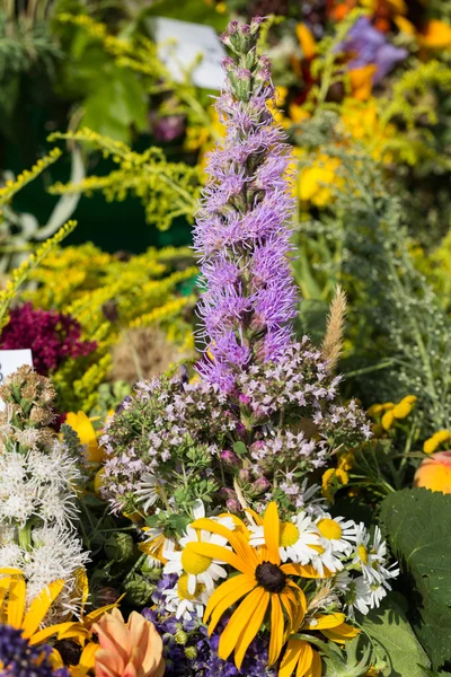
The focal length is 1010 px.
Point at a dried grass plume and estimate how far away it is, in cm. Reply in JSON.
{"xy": [335, 328], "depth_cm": 62.8}
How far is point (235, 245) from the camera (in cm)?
58.6
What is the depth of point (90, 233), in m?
1.28
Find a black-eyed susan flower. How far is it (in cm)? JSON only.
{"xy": [254, 587], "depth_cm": 54.8}
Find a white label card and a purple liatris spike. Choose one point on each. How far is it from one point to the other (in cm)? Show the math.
White label card: pixel (188, 50), depth ~ 116.9 cm
Purple liatris spike: pixel (245, 222), depth ~ 57.9 cm
Gap in the image plane ~ 27.2 cm
Depth gap = 116.9 - 57.9 = 59.0 cm
Total distance = sqrt(gap in the image plane**2 + depth gap**2) = sqrt(27.2**2 + 59.0**2) = 65.0 cm
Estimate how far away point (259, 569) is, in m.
0.55
